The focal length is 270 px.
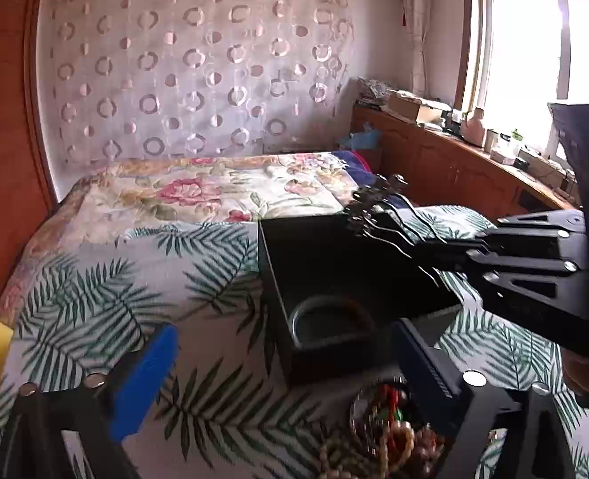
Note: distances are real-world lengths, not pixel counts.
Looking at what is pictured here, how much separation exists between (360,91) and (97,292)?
2316 mm

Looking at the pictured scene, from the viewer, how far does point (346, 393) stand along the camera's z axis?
16.5 centimetres

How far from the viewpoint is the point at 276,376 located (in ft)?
0.571

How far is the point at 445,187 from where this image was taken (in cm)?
138.9

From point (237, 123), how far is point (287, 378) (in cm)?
199.3

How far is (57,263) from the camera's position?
0.230 metres

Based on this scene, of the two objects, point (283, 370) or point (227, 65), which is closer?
point (283, 370)

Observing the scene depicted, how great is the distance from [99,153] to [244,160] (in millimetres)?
1228

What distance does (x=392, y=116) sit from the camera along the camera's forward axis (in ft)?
5.590

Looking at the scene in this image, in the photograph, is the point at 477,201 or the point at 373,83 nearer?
the point at 477,201

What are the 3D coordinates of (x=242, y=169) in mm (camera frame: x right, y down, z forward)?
(-239, -328, 1229)

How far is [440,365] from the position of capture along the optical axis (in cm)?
7.3

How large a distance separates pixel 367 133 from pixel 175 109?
1356 mm

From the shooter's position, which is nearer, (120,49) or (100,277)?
(100,277)

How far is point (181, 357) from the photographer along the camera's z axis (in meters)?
0.176

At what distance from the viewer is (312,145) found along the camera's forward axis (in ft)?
6.983

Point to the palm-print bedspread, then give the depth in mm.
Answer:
[107,291], 214 mm

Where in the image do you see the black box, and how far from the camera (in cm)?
(285, 282), 24.3 cm

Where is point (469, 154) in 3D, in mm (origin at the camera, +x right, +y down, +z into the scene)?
(933, -455, 1192)
